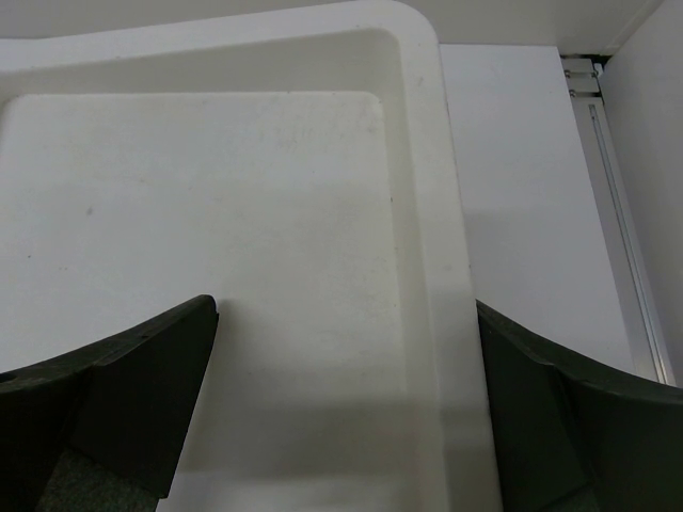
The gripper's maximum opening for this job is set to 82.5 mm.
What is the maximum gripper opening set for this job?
The maximum gripper opening is set to 82.5 mm.

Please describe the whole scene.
A shallow white tray with a raised rim and a few small dark marks sits on a white surface. Two dark gripper fingers reach in from the lower left and lower right. A metal rail runs along the right side, next to a pale wall or panel.

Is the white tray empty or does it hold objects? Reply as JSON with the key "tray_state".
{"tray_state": "empty"}

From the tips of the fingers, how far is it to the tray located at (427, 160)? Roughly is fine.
roughly 6 cm

